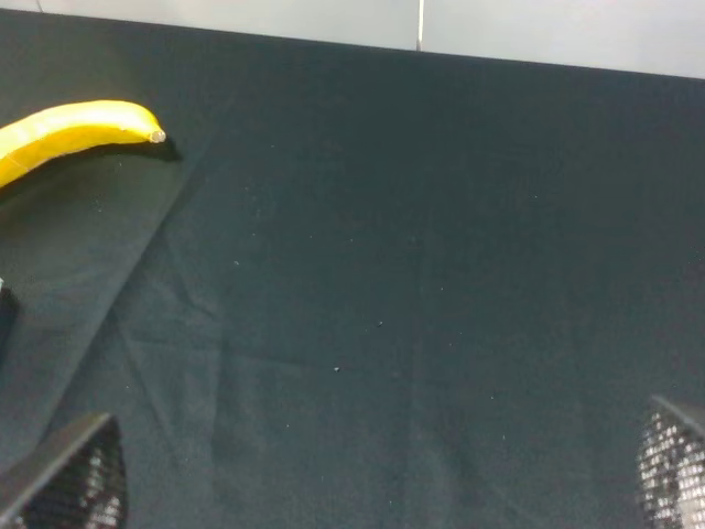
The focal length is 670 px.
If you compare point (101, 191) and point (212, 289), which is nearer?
point (212, 289)

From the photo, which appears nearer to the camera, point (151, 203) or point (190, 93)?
point (151, 203)

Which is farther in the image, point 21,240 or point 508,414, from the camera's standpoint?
point 21,240

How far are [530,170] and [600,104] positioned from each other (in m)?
0.112

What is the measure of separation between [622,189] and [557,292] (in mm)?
122

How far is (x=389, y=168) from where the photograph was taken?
54.3 cm

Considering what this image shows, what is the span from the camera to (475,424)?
393 millimetres

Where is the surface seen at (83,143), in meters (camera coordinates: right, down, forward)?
(-0.226, -0.101, 0.564)

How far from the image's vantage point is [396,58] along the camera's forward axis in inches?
25.34

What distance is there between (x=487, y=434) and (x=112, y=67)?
49.5 centimetres

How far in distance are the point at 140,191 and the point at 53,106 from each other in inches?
6.06

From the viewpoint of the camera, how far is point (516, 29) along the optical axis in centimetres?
61.3

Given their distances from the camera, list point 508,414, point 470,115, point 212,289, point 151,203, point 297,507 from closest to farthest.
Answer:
point 297,507, point 508,414, point 212,289, point 151,203, point 470,115

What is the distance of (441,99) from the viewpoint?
23.63 inches

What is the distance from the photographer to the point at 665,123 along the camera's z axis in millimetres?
569

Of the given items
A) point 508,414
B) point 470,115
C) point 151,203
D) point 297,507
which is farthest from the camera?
point 470,115

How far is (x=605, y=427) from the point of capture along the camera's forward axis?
39.0 cm

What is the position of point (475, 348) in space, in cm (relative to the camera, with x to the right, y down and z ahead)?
(7.7, 5.3, 42.7)

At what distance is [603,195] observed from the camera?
516mm

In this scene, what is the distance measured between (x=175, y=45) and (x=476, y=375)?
459 millimetres

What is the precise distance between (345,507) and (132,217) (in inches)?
10.94

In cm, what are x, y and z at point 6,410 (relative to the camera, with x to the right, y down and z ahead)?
(-21.0, 8.7, 40.7)

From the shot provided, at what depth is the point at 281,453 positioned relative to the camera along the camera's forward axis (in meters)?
0.384
